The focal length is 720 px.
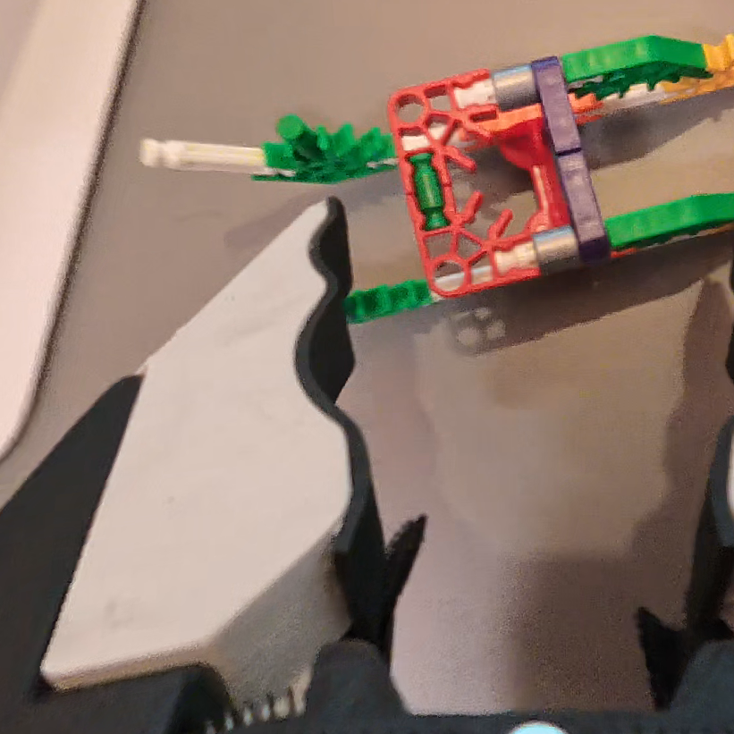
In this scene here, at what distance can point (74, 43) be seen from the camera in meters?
0.22

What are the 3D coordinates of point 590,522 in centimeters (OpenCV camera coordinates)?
(5.9, 3.9, 18.2)

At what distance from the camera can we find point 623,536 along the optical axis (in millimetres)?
179

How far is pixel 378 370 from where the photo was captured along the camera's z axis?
198 mm

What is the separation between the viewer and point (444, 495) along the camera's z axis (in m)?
0.19

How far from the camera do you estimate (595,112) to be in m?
0.17

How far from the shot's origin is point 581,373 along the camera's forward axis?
0.596ft

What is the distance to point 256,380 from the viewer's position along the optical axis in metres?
0.10

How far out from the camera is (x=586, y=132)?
0.18 m

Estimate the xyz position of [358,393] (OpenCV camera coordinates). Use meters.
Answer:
(0.001, 0.006, 0.200)

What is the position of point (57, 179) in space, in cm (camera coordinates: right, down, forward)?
(-8.1, -5.4, 22.1)

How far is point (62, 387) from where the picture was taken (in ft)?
0.74
